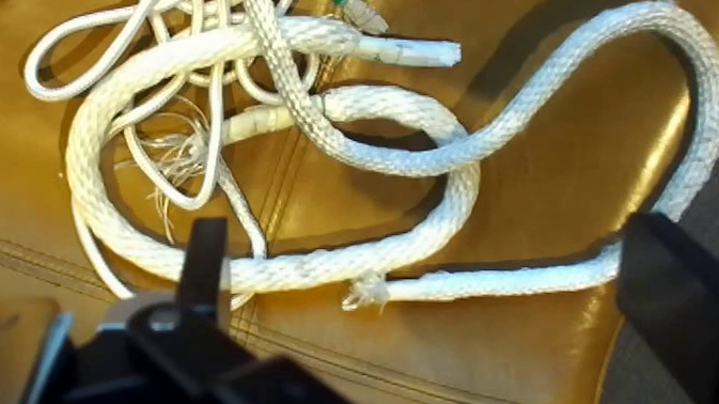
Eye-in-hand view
[request] how far away is pixel column 192, row 372 from the camera in this shot
Measure in cm.
[reply] 10.3
[request] Say how far pixel column 68, row 131 is from pixel column 403, row 79. Measure in cm.
[reply] 18.0
[request] Please report the distance between the lens and pixel column 533, row 17. Measure in cm.
[reply] 41.8
[request] Looking at this photo, what's the depth of pixel column 437, row 14 (cm)?
[reply] 41.4
